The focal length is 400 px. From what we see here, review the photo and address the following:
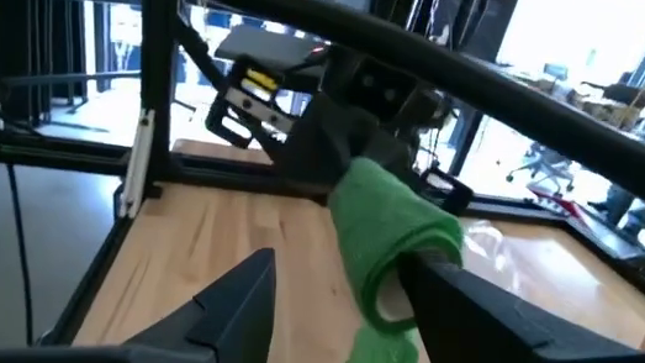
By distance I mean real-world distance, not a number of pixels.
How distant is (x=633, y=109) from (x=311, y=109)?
103.70 inches

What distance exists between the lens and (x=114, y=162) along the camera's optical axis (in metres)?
0.576

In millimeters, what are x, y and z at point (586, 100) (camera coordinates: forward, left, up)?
(2113, -1364, 417)

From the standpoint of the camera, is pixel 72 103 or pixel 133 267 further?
pixel 72 103

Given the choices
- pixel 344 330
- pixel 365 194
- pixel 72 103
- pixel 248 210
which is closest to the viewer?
pixel 365 194

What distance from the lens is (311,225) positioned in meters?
0.562

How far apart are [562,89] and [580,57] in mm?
1669

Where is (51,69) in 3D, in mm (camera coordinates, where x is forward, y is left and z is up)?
(2325, 1625, 668)

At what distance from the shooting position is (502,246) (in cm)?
62.6

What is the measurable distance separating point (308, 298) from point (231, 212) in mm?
186

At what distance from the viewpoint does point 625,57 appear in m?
3.463

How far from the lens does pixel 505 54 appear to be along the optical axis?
3426 millimetres

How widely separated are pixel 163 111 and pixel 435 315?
0.532 m

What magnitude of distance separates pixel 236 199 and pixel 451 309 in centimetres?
52.5

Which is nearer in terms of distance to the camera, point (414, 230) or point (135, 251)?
point (414, 230)

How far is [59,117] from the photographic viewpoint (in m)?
2.501

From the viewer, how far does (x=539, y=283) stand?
0.553 m

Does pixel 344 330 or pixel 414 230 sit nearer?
pixel 414 230

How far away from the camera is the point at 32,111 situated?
2306 millimetres

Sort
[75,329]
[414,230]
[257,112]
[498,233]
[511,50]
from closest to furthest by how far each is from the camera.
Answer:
[414,230] < [257,112] < [75,329] < [498,233] < [511,50]

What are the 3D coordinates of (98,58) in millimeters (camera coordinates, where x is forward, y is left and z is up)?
(2632, 1511, 825)

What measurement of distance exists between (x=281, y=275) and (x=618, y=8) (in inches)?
161.30

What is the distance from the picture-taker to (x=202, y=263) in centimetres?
43.7
